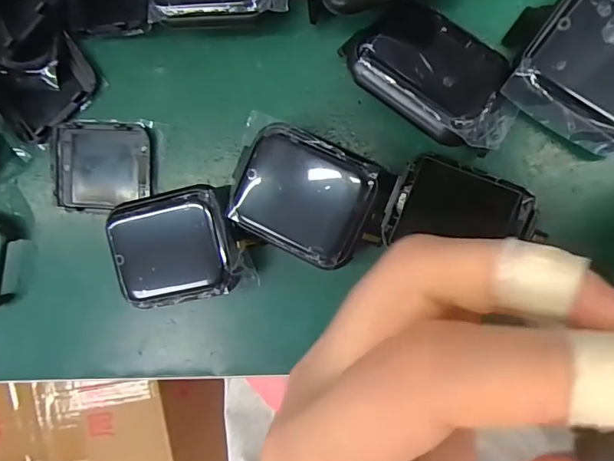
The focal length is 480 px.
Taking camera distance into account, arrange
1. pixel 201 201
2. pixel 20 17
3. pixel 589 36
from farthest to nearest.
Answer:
pixel 20 17, pixel 201 201, pixel 589 36

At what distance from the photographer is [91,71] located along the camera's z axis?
0.580ft

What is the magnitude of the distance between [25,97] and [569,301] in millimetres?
191

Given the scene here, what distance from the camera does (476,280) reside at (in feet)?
0.31

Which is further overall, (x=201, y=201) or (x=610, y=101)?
(x=201, y=201)

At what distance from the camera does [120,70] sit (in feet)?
0.57

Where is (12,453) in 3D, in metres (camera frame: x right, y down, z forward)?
(-0.381, 0.290, 0.641)

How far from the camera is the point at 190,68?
167 millimetres

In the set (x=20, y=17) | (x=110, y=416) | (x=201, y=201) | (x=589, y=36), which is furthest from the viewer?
(x=110, y=416)

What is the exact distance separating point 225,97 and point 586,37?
0.11m

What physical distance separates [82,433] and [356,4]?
58.7 centimetres

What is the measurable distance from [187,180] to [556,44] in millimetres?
123

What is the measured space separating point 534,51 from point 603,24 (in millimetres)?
18

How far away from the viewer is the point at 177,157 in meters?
0.17

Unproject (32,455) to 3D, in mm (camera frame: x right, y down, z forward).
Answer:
(-345, 284, 621)

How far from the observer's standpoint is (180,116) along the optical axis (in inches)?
6.73

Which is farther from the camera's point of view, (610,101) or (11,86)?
(11,86)

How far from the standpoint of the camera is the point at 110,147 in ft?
0.57

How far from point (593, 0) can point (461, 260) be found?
0.09 m

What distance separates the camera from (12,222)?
0.613ft

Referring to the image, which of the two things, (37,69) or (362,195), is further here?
(37,69)

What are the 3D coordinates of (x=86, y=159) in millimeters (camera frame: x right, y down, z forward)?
(-80, -26, 178)

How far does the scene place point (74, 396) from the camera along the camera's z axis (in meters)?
0.57
